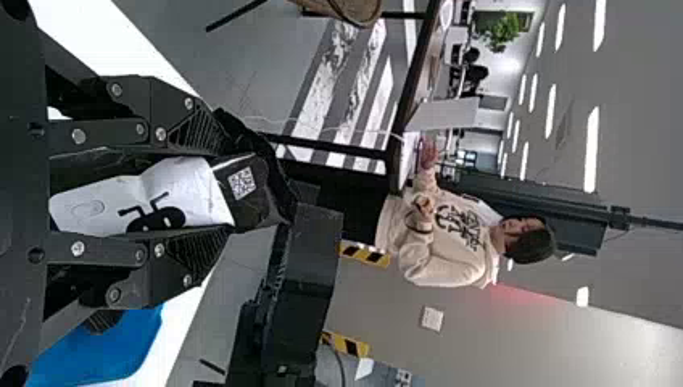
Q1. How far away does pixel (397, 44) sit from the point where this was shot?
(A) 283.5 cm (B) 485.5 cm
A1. (B)

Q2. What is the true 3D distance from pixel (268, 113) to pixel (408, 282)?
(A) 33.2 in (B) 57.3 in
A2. (B)

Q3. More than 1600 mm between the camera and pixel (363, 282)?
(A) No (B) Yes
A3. (B)

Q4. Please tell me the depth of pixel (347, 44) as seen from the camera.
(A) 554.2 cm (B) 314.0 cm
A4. (B)

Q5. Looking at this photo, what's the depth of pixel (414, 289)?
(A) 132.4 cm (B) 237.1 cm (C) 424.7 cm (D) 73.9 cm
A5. (B)

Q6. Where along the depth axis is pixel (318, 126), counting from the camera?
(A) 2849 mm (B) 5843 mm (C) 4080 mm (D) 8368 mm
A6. (A)

